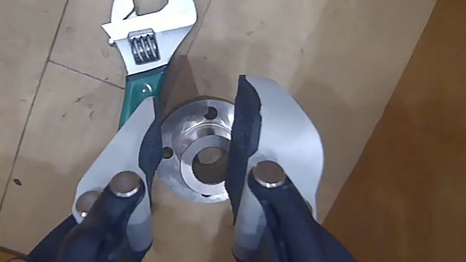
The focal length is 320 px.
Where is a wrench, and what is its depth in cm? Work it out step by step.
Location: (148, 41)
Edge pixels: (104, 30), (169, 60)
Apparent size = √((169 - 104)² + (60 - 30)²) = 72 px
True size ≈ 3.2 cm
Depth = focal length · true size / apparent size = 320 · 3.2 / 72 = 14.2 cm
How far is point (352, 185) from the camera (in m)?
0.178
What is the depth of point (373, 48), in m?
0.168
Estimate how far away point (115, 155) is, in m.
0.100
